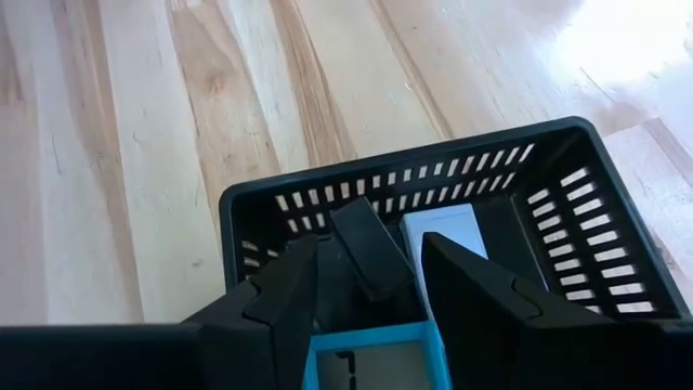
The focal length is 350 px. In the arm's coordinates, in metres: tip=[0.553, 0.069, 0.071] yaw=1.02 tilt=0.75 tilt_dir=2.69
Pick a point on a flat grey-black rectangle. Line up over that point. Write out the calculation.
Flat grey-black rectangle: at (369, 251)
Spot straight below the gripper: (379, 263)
Gap right in the image: about -0.003 m
Gap up in the image: about 0.004 m
Image right, in the arm's axes = (cos(yaw), sin(yaw)) = (cos(1.02), sin(1.02)) = (0.523, 0.852)
Image up, in the arm's axes = (-sin(yaw), cos(yaw)) = (-0.852, 0.523)
Move = gap right * image right + gap up * image up = -0.003 * (0.523, 0.852) + 0.004 * (-0.852, 0.523) = (-0.005, 0.000) m
Goal = tip + move = (0.553, 0.069) + (-0.005, 0.000) = (0.548, 0.069) m
Length of the move = sqrt((-0.005)^2 + 0.000^2) = 0.005 m
Already lined up (within 0.02 m)? 0.005 < 0.02, so yes
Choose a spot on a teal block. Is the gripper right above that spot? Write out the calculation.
Teal block: at (373, 355)
Spot straight below the gripper: (379, 263)
Gap right in the image: about -0.003 m
Gap up in the image: about -0.031 m
Image right, in the arm's axes = (cos(yaw), sin(yaw)) = (cos(1.02), sin(1.02)) = (0.523, 0.852)
Image up, in the arm's axes = (-sin(yaw), cos(yaw)) = (-0.852, 0.523)
Move = gap right * image right + gap up * image up = -0.003 * (0.523, 0.852) + (-0.031) * (-0.852, 0.523) = (0.025, -0.019) m
Goal = tip + move = (0.553, 0.069) + (0.025, -0.019) = (0.578, 0.050) m
Length of the move = sqrt(0.025^2 + (-0.019)^2) = 0.031 m
Lined up (within 0.02 m)? 0.031 >= 0.02, so no
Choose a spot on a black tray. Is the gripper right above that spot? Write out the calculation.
Black tray: at (563, 206)
Spot straight below the gripper: (379, 263)
Gap right in the image: about 0.085 m
Gap up in the image: about 0.031 m
Image right, in the arm's axes = (cos(yaw), sin(yaw)) = (cos(1.02), sin(1.02)) = (0.523, 0.852)
Image up, in the arm's axes = (-sin(yaw), cos(yaw)) = (-0.852, 0.523)
Move = gap right * image right + gap up * image up = 0.085 * (0.523, 0.852) + 0.031 * (-0.852, 0.523) = (0.018, 0.089) m
Goal = tip + move = (0.553, 0.069) + (0.018, 0.089) = (0.571, 0.158) m
Length of the move = sqrt(0.018^2 + 0.089^2) = 0.091 m
Lined up (within 0.02 m)? 0.091 >= 0.02, so no
